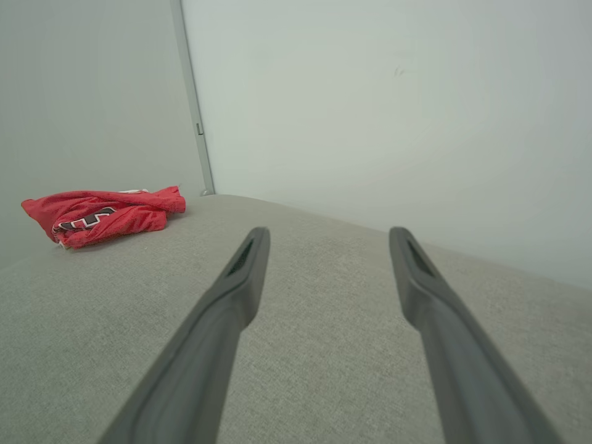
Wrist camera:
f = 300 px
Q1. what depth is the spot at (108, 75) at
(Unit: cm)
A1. about 77.5 cm

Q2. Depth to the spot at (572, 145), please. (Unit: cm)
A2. about 41.4 cm

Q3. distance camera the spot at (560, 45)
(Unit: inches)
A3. about 15.1 in

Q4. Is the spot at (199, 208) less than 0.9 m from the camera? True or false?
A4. true

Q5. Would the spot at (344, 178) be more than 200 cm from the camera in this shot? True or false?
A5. false

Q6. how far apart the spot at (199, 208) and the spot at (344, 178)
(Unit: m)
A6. about 0.332 m

